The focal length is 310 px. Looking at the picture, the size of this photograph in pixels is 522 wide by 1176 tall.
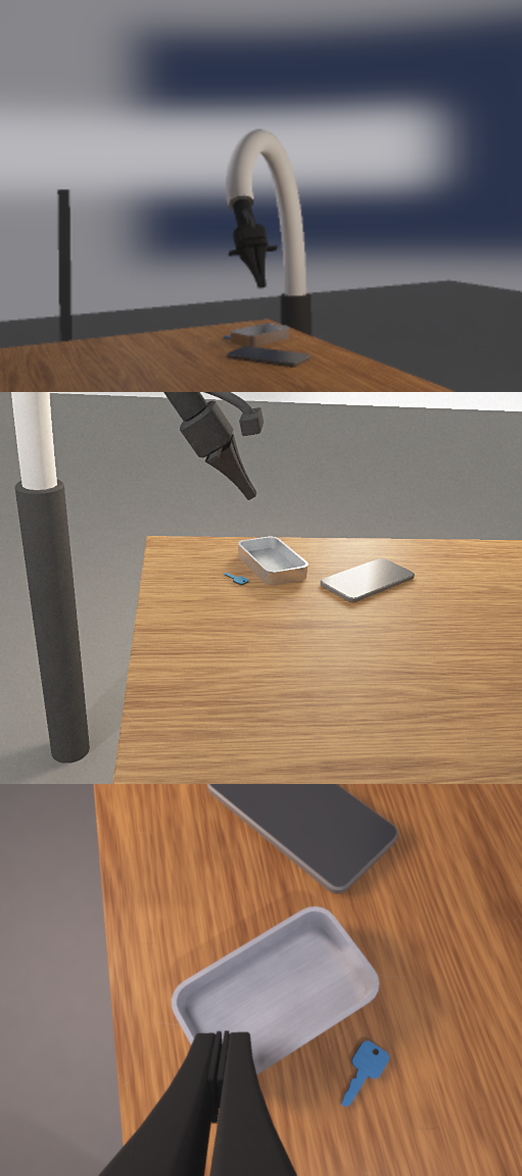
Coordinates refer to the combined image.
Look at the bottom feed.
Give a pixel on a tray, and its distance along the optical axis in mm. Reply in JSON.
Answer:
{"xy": [279, 986], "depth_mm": 212}

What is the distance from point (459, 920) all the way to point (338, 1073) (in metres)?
0.138

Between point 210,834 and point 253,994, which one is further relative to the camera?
point 210,834

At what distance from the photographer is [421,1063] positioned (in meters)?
0.198

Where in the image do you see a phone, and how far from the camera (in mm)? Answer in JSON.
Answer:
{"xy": [313, 827], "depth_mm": 235}

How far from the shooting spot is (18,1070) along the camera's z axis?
2.854 ft

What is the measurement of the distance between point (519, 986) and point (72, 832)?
1.280 m

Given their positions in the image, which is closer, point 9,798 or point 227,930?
point 227,930

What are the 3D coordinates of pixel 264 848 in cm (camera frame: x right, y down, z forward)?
(0.3, -10.3, 24.2)

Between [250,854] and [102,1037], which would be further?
[102,1037]

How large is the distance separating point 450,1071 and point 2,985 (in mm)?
1167

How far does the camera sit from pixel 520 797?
241 millimetres

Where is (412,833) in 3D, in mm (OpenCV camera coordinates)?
(117, -113, 238)

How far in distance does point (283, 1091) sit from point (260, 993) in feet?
0.214

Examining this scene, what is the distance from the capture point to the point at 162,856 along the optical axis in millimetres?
245

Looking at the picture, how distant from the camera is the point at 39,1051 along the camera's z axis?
879 mm

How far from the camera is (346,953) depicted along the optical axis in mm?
209

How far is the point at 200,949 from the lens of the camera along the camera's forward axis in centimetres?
22.5

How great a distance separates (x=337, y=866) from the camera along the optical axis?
0.741 feet

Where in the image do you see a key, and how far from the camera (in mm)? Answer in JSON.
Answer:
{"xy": [364, 1068], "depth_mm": 196}
